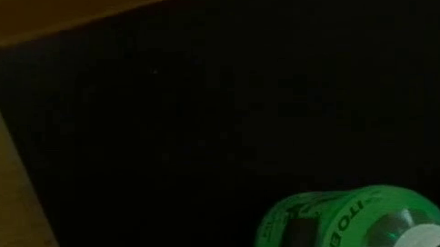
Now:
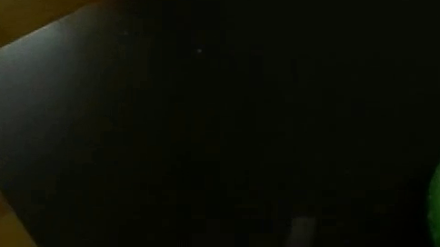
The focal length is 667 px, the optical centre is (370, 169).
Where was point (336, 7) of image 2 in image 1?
[255, 60]
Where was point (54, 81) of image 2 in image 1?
[58, 70]
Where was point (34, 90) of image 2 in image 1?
[44, 73]
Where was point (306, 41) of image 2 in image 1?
[229, 79]
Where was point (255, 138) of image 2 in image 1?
[180, 138]
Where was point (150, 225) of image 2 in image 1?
[102, 179]
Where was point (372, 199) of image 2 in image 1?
[242, 193]
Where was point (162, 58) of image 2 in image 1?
[132, 70]
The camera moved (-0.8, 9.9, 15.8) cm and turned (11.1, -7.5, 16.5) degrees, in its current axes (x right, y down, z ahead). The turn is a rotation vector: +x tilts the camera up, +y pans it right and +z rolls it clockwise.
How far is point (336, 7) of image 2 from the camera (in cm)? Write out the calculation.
Match in image 1: (255, 60)
Lens distortion: small
Corrected for the turn = (255, 60) rotated by (-11.1, 7.5, -16.5) degrees = (336, 213)
Parallax in y = 213 − 7 = 206 px
Pixels from centre = 213 − 169 = 44 px
Depth = (focal length × move down − pixels from centre × move ahead) ÷ parallax = (667 × 9.9 − 44 × 15.8) ÷ 206 = (6603.3 − 695.2) ÷ 206 = 5908.1 ÷ 206 = 28.7 cm
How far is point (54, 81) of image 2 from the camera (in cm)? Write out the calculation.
Match in image 1: (58, 70)
Lens distortion: small
Corrected for the turn = (58, 70) rotated by (-11.1, 7.5, -16.5) degrees = (161, 276)
Parallax in y = 276 − 81 = 195 px
Pixels from centre = 276 − 169 = 107 px
Depth = (focal length × move down − pixels from centre × move ahead) ÷ parallax = (667 × 9.9 − 107 × 15.8) ÷ 195 = (6603.3 − 1690.6) ÷ 195 = 4912.7 ÷ 195 = 25.2 cm
